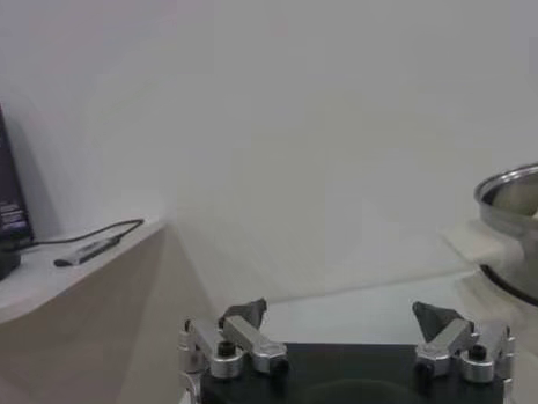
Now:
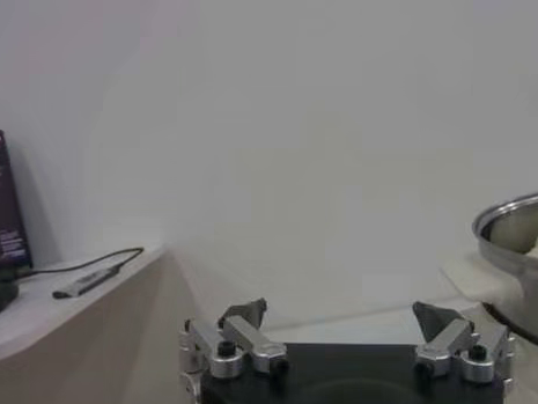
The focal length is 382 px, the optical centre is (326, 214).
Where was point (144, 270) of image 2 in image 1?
[143, 241]
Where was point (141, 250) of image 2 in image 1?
[141, 222]
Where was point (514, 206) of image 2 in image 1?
[516, 175]
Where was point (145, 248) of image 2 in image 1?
[145, 220]
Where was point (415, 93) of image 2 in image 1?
[418, 63]
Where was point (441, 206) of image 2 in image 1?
[442, 179]
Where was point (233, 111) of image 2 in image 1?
[232, 81]
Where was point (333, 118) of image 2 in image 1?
[334, 89]
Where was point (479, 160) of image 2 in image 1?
[482, 132]
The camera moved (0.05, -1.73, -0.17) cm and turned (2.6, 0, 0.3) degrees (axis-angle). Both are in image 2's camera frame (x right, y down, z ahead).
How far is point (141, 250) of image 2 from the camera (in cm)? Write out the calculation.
Same point in image 1: (141, 222)
Lens distortion: small
Corrected for the turn = (141, 222) rotated by (-2.6, 0, -0.3) degrees = (141, 240)
Shift in y = 240 − 250 = -10 px
Pixels from centre = 240 − 214 = 26 px
Depth = (focal length × move down − pixels from centre × move ahead) / shift = (382 × (-1.73) − 26 × (-0.17)) / (-10) = (-660.86 − (-4.42)) / (-10) = -656.44 / (-10) = 65.6 cm
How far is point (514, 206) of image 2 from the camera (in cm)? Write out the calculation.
Same point in image 1: (516, 175)
Lens distortion: small
Corrected for the turn = (516, 175) rotated by (-2.6, 0, -0.3) degrees = (515, 191)
Shift in y = 191 − 206 = -15 px
Pixels from centre = 191 − 214 = -23 px
Depth = (focal length × move down − pixels from centre × move ahead) / shift = (382 × (-1.73) − (-23) × (-0.17)) / (-15) = (-660.86 − 3.91) / (-15) = -664.77 / (-15) = 44.3 cm
